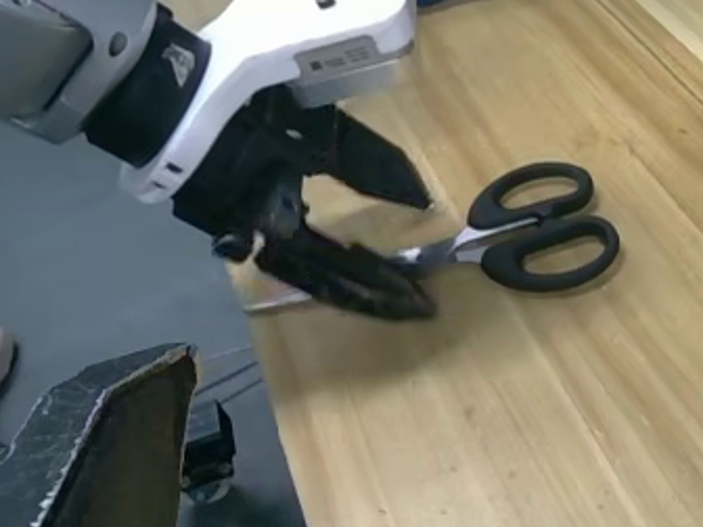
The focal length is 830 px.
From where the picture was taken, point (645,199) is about 332 mm away.
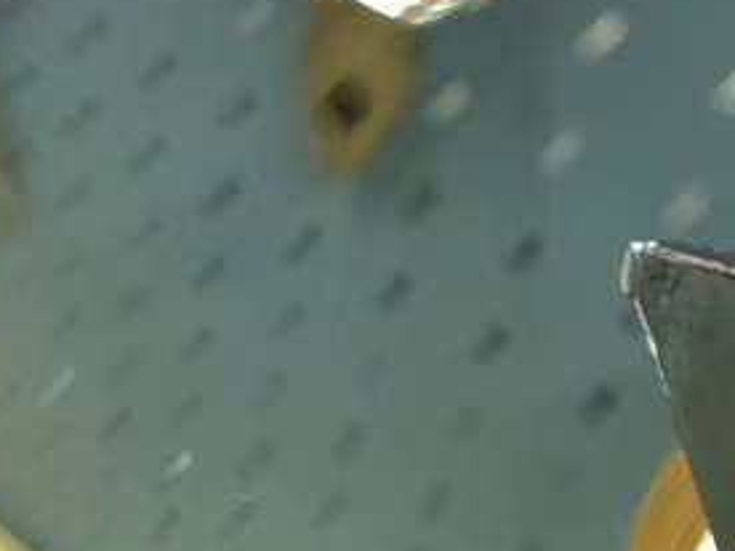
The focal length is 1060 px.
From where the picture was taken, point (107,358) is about 315 mm away.
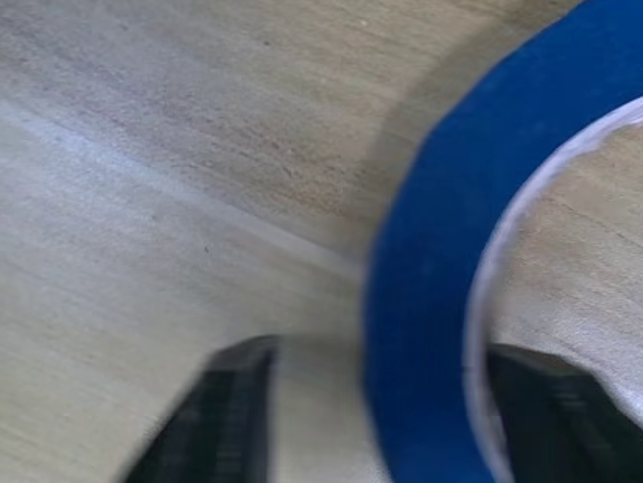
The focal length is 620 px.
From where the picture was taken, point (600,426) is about 72 mm away.
